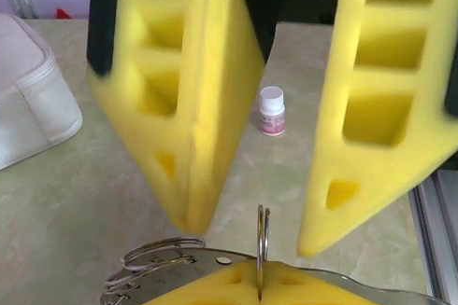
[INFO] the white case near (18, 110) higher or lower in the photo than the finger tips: higher
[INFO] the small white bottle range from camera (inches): 16
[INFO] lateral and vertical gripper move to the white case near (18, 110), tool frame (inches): 10 to the left; 3 down
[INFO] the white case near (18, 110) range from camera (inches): 15
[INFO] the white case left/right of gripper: left
